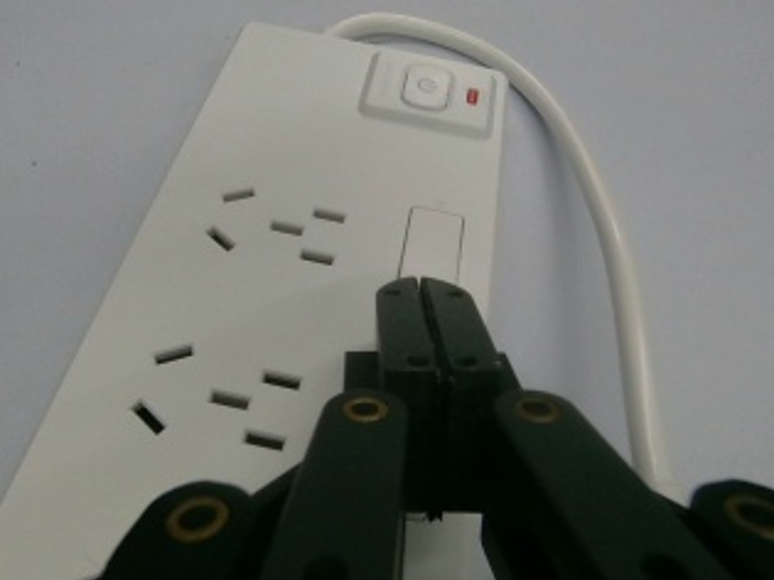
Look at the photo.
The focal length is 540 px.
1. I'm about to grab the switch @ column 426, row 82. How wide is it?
About 1.2 cm.
